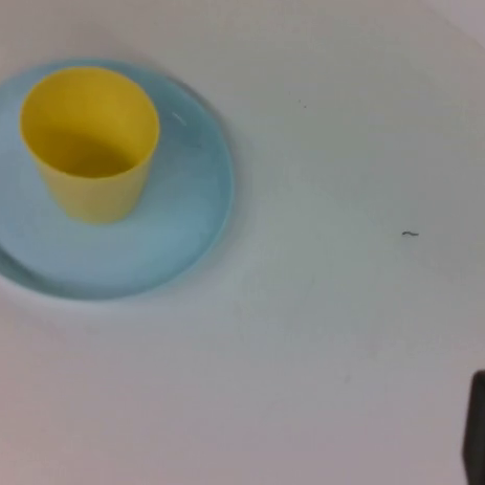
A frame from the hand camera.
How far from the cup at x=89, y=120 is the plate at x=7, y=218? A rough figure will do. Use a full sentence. The cup at x=89, y=120 lies at a distance from the plate at x=7, y=218 of about 9 centimeters.
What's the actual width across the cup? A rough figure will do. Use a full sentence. The breadth of the cup is about 8 centimeters.
